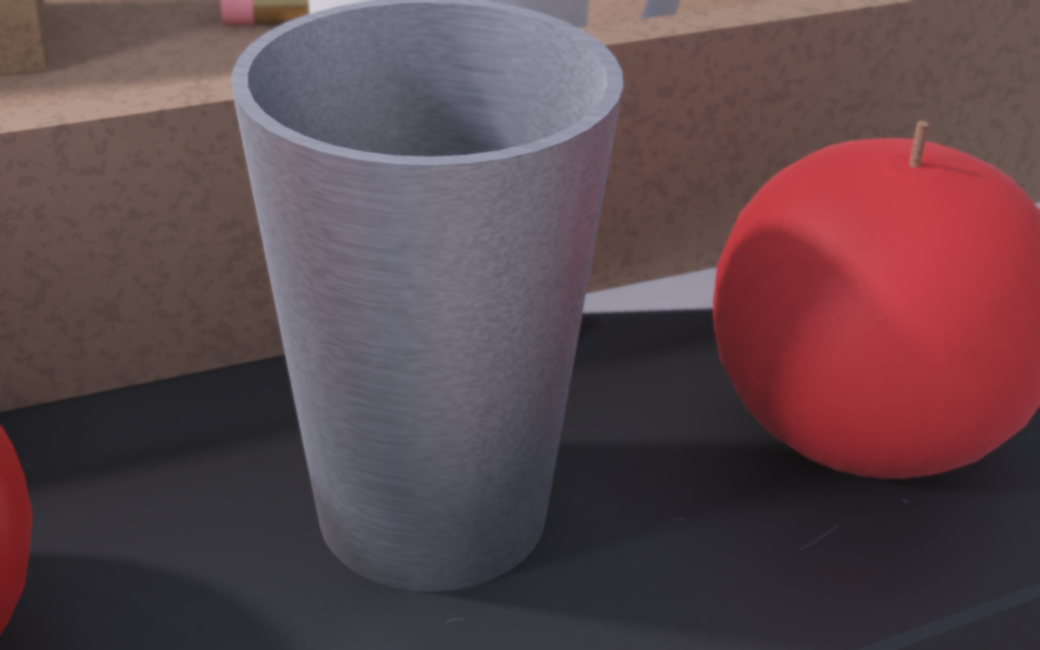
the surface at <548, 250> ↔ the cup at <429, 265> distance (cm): 2.4
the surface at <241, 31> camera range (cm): 57.1
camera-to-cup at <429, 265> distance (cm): 27.8
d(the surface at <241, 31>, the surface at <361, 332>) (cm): 30.9
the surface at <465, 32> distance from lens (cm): 32.6
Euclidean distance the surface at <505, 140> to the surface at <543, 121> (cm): 1.2
